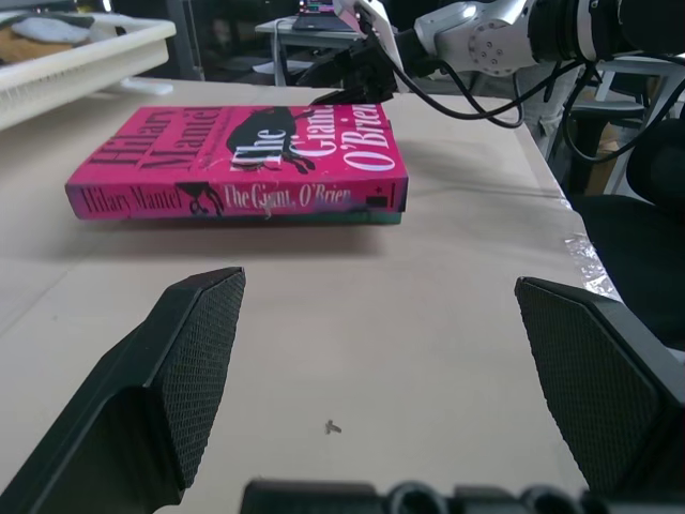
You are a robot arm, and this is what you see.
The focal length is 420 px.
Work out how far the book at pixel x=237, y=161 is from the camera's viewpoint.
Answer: approximately 11.7 inches
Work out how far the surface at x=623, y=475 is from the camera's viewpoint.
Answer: approximately 2.6 inches
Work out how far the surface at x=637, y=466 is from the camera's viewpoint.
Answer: approximately 2.5 inches
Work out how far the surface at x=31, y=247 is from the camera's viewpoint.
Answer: approximately 12.3 inches
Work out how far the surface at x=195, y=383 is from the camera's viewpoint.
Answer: approximately 2.8 inches
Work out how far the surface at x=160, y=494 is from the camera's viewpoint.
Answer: approximately 2.6 inches
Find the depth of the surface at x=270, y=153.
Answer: approximately 12.0 inches
